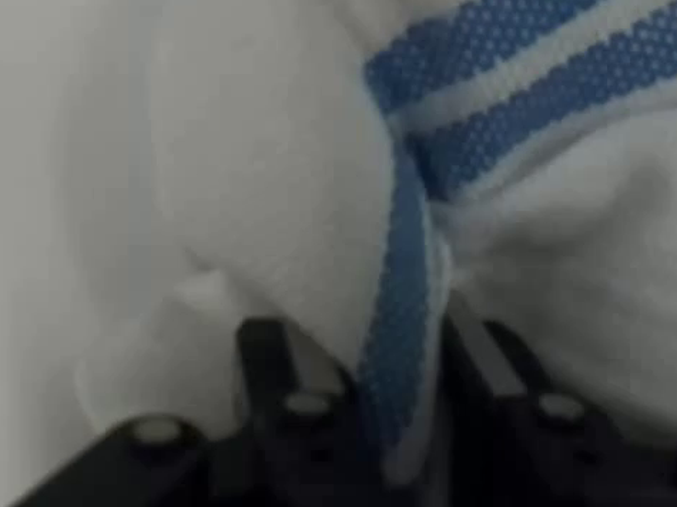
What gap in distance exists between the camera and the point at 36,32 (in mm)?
182

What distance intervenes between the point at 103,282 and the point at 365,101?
6.4 centimetres

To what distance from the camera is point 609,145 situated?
0.167 m

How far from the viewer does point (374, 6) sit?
162mm

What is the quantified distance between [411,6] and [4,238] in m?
0.087

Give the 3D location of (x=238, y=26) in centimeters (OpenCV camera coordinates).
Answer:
(-1.6, -3.6, 16.3)

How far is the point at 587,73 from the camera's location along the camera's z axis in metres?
0.159

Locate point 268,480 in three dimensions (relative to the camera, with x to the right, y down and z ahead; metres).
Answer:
(-0.008, 0.025, 0.114)

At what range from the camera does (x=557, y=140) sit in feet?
0.536

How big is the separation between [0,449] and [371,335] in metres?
0.091

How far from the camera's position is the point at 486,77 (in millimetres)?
160

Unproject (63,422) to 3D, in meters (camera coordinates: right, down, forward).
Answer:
(-0.054, 0.033, 0.201)

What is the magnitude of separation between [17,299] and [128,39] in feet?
0.180

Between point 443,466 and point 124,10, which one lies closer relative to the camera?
point 443,466

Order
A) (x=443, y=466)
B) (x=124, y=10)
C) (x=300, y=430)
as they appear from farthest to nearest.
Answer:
(x=124, y=10) > (x=443, y=466) > (x=300, y=430)

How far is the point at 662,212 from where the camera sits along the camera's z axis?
0.556ft

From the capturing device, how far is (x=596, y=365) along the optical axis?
0.177 metres

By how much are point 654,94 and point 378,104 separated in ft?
0.131

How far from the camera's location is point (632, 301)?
0.567 feet

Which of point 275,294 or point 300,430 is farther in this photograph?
point 275,294

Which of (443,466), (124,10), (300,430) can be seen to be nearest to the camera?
(300,430)

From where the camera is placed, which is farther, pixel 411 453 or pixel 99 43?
pixel 99 43

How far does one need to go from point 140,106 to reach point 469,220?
0.061m
